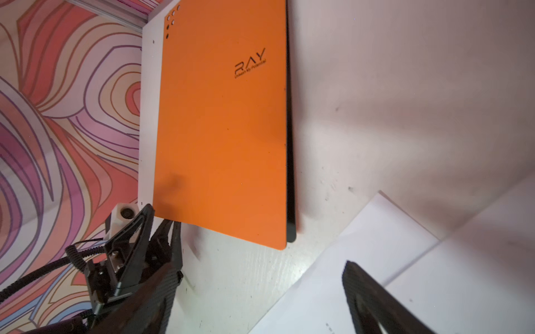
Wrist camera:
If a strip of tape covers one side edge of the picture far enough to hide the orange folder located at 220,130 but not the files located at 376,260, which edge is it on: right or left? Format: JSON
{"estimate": "left"}

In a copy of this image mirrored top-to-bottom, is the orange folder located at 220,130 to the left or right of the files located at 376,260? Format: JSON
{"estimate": "left"}

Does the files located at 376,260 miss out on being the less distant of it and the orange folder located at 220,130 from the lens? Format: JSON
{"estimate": "no"}

